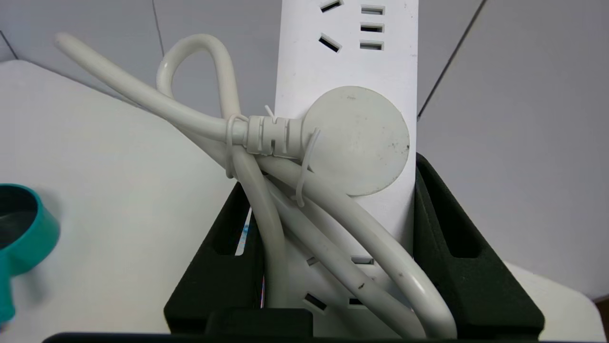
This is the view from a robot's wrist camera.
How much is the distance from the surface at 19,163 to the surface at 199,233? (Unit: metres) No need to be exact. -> 0.33 m
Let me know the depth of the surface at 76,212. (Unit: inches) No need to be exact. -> 19 in
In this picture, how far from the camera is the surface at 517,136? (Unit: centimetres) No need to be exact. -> 37 cm
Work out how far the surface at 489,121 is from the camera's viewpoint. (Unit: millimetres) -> 372 mm
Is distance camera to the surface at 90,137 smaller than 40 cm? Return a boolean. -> false
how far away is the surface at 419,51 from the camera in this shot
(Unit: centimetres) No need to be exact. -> 35 cm
